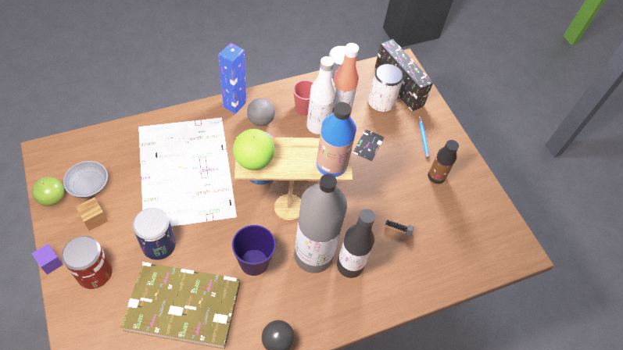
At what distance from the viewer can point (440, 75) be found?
2.542m

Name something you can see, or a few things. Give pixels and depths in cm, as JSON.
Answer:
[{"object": "bottle", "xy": [336, 141], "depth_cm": 98.1}, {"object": "book", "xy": [181, 305], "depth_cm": 110.4}]

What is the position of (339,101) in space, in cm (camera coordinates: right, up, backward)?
(7.0, 18.5, -136.8)

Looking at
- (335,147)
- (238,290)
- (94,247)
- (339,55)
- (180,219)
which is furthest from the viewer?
(339,55)

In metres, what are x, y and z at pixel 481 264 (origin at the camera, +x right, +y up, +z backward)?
(0.386, -0.203, -1.237)

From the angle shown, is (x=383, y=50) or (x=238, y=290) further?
(x=383, y=50)

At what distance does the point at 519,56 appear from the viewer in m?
2.652

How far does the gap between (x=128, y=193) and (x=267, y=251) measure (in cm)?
36.5

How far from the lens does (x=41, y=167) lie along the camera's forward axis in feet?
4.207

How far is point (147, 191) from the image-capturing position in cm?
126.9

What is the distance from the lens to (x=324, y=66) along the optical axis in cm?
122.0

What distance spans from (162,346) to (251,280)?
22.4cm

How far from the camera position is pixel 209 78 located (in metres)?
2.422

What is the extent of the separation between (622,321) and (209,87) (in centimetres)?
185.8

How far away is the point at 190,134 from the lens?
1369mm

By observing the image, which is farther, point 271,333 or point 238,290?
point 238,290

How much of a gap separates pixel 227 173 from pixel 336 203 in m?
0.418

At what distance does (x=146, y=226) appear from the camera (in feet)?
3.611
